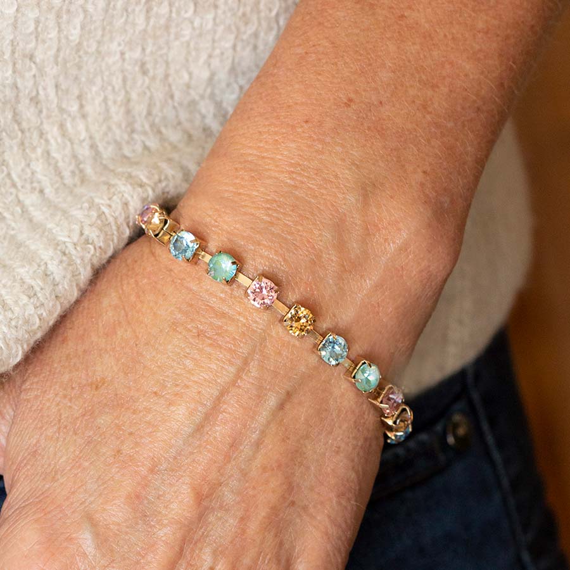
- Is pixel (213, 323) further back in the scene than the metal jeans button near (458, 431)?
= No.
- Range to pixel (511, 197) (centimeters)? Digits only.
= 41.3
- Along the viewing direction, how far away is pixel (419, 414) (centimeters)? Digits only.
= 36.4
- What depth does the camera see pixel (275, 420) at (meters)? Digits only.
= 0.281
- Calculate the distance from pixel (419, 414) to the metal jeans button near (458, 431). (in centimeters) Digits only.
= 2.2
